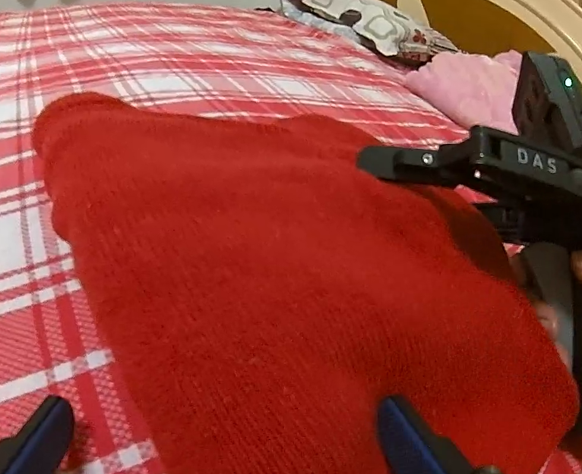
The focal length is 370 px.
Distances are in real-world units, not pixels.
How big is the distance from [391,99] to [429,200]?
1.344 ft

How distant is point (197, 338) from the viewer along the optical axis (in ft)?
0.293

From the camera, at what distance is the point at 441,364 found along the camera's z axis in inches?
4.48

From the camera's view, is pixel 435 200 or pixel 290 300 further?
pixel 435 200

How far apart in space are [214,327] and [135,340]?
0.023 meters

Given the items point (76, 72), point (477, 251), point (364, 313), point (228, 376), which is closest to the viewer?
point (228, 376)

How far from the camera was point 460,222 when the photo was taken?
17.0cm

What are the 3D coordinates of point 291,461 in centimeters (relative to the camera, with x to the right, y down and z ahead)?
(0.2, 5.3, 7.5)

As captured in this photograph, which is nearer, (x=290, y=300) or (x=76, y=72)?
(x=290, y=300)

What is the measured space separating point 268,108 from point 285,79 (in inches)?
4.90

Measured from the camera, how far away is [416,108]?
54.0 cm

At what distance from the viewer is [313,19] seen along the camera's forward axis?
3.182 ft

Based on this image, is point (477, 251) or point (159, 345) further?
point (477, 251)

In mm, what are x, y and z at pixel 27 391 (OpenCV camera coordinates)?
(-90, 51, 92)

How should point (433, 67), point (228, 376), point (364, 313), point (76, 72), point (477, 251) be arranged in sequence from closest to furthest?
point (228, 376) < point (364, 313) < point (477, 251) < point (76, 72) < point (433, 67)

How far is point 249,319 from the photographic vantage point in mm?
96

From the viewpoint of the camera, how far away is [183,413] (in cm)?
7.9

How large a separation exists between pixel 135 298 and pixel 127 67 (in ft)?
1.140

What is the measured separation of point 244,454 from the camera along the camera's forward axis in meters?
0.074

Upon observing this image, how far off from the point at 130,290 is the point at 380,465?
0.087 meters

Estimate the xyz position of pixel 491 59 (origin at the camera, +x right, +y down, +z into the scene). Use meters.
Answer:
(0.479, -0.421, 0.679)

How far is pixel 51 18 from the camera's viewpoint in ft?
1.894

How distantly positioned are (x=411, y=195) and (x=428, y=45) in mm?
939
